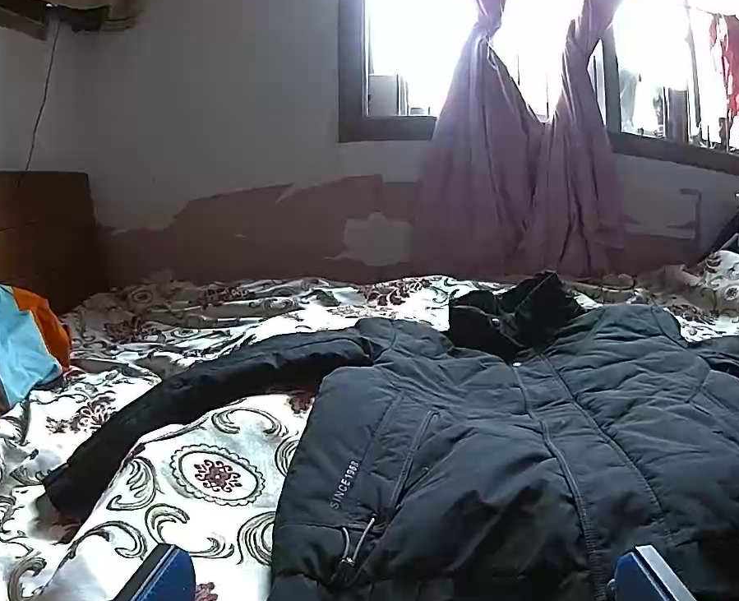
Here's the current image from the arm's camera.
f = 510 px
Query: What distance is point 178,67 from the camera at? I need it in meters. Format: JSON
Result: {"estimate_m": 1.5}
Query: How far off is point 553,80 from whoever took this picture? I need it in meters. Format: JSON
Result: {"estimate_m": 1.5}
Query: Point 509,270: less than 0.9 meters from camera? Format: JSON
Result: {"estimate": false}
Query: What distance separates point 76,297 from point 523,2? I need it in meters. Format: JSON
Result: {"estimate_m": 1.7}
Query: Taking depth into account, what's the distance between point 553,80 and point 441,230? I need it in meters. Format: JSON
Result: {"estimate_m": 0.6}
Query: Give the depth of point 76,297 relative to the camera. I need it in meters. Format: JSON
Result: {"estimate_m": 1.4}
